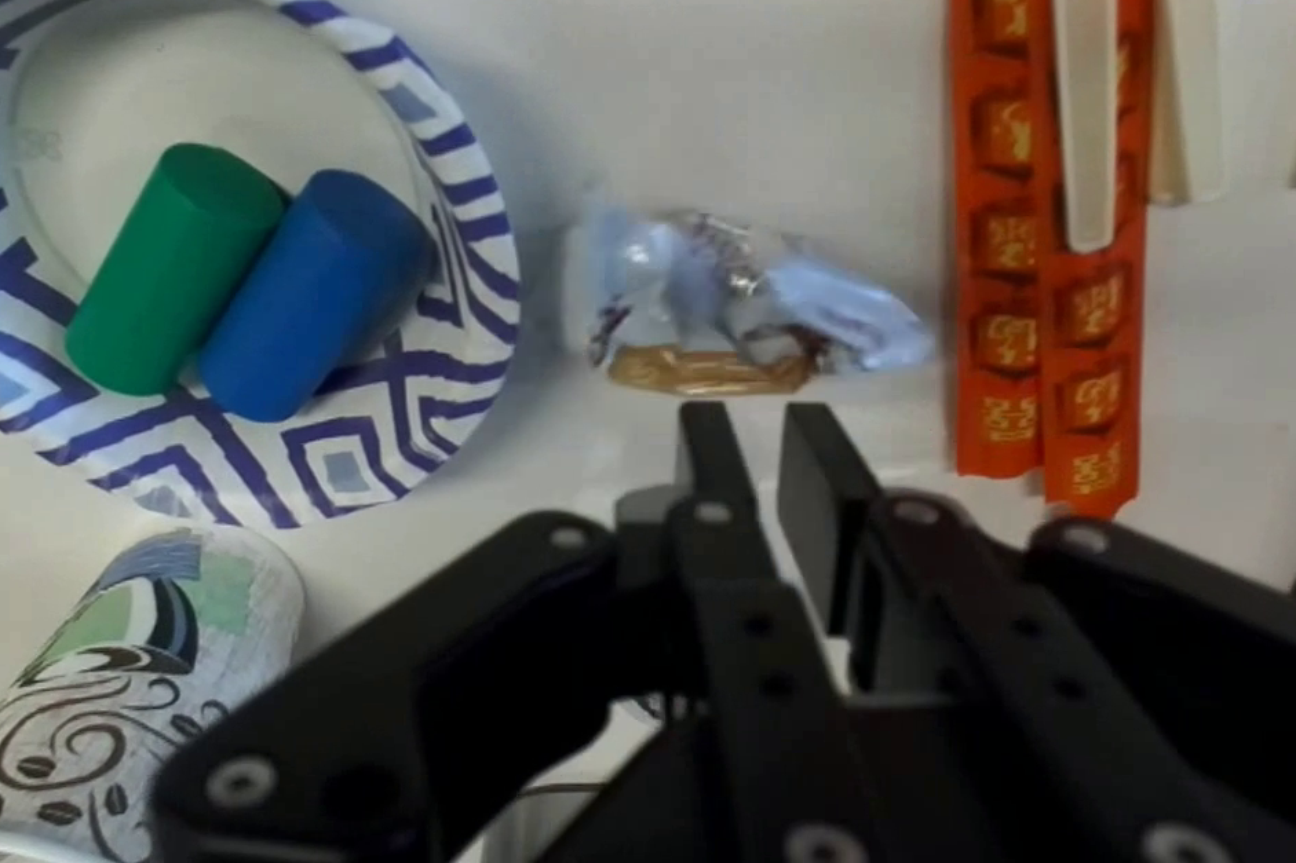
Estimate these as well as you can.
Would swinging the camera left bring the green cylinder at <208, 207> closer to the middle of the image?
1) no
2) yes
2)
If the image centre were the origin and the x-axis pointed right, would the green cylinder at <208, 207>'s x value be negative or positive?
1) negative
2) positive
1)
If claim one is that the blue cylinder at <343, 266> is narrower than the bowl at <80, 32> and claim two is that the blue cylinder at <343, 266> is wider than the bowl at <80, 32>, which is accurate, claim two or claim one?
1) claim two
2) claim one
2)
